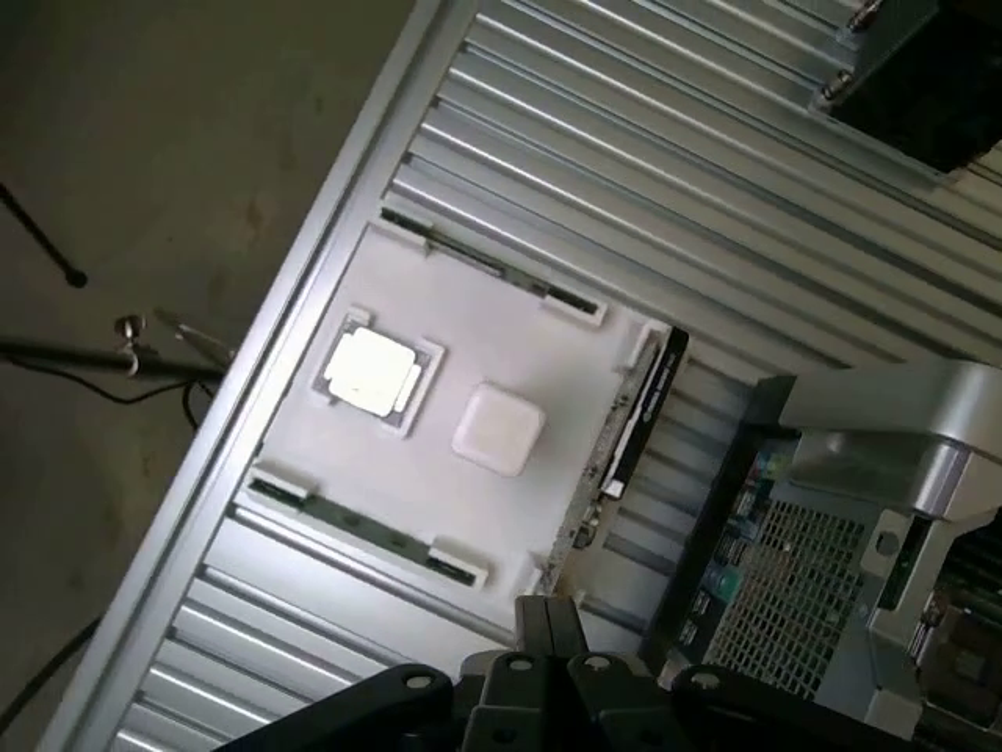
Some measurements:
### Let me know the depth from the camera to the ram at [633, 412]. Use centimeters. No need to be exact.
about 30 centimeters

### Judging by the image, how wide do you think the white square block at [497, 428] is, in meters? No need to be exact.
about 0.03 meters

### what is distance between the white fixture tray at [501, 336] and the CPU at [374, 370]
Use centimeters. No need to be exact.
about 8 centimeters

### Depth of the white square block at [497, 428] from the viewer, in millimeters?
about 227 millimeters

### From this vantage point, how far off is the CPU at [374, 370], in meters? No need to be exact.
about 0.35 meters

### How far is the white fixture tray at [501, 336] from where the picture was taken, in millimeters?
about 372 millimeters

